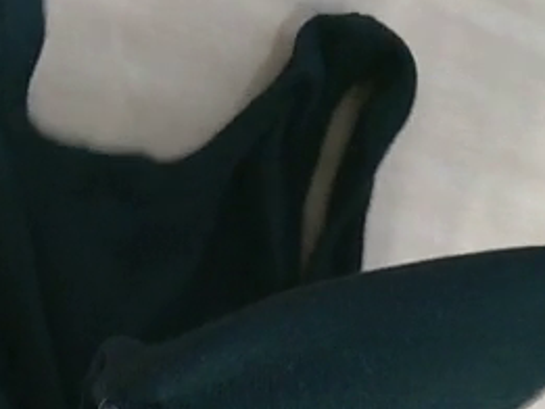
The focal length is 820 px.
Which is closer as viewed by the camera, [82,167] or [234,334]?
[234,334]

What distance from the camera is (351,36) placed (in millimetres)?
319

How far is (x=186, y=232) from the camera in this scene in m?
0.294

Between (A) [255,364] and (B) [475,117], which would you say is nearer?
(A) [255,364]

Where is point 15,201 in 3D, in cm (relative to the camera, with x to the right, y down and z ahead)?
(-8.1, -0.1, 25.4)

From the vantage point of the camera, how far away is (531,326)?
205mm

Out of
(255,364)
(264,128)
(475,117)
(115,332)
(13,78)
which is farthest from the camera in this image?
(475,117)

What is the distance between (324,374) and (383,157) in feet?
0.586

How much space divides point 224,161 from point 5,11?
0.304 ft

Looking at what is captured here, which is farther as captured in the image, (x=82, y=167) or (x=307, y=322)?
(x=82, y=167)

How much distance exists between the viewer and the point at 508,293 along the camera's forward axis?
0.664 ft

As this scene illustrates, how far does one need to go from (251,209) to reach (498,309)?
12.5 cm

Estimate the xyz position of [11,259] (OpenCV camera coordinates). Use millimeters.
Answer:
(-83, 17, 254)

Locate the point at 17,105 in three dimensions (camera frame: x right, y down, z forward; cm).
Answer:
(-7.9, -3.1, 25.2)

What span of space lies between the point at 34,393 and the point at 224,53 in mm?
135

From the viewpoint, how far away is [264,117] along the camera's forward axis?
0.305 metres

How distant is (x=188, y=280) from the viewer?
0.967ft

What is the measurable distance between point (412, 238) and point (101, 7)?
166 millimetres

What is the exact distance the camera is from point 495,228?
1.275ft

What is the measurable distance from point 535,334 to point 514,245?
198mm

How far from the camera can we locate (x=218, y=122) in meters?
0.298

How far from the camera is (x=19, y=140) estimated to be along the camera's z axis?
25.5cm

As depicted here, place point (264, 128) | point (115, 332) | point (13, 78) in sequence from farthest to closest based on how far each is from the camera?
point (264, 128), point (115, 332), point (13, 78)
